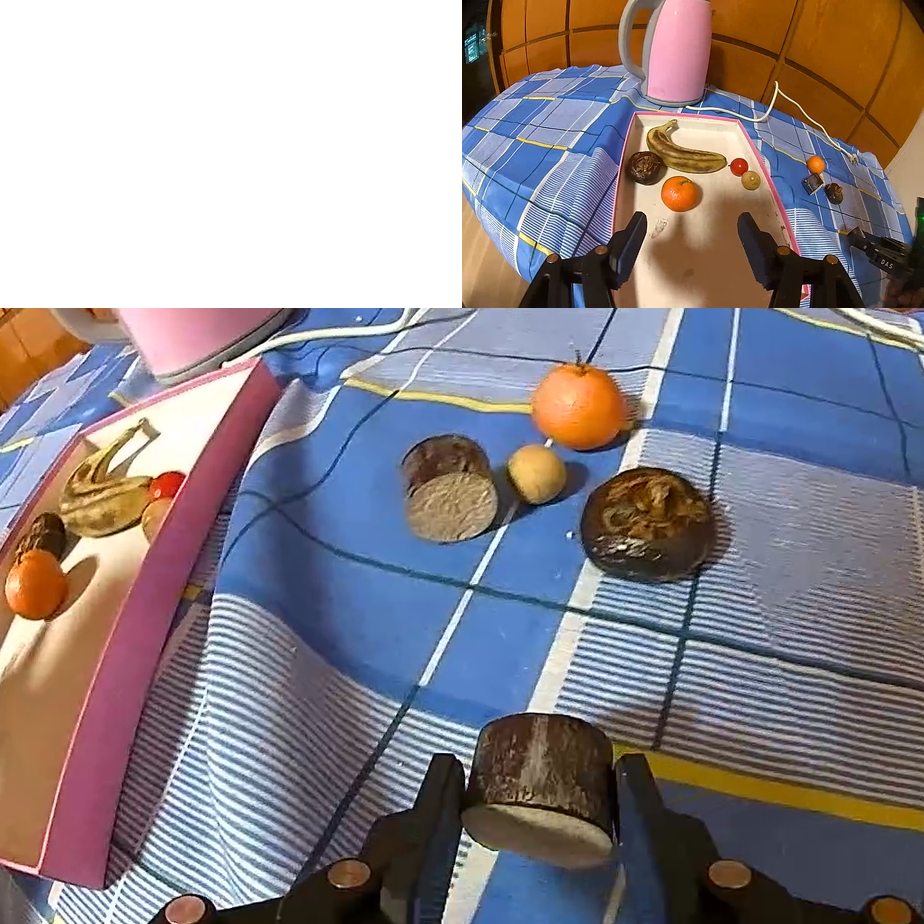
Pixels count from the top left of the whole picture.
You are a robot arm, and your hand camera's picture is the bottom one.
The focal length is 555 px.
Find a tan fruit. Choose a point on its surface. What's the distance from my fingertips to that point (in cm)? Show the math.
Where the fingertips would meet: at (541, 773), depth ≈ 12.9 cm
Tan fruit: at (538, 473), depth ≈ 20.7 cm
Ahead = object depth - fingertip depth = 20.7 - 12.9 = 7.8 cm
Right of the fingertips ≈ -0.1 cm
Down from the fingertips ≈ -9.3 cm
Distance = sqrt(ahead^2 + right^2 + down^2) = sqrt(7.8^2 + (-0.1)^2 + (-9.3)^2) = 12.1 cm
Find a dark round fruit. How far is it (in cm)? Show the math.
Location: (645, 525)
Edge pixels: (583, 511), (716, 538)
Size in pixels = sqrt((716 - 583)^2 + (538 - 511)^2) = 136 px
Physical size ≈ 4.7 cm
Depth = focal length * physical size / size in pixels = 555 * 4.7 / 136 = 19.2 cm
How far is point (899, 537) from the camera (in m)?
0.19
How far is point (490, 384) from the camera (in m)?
0.27
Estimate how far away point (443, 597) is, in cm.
19.6
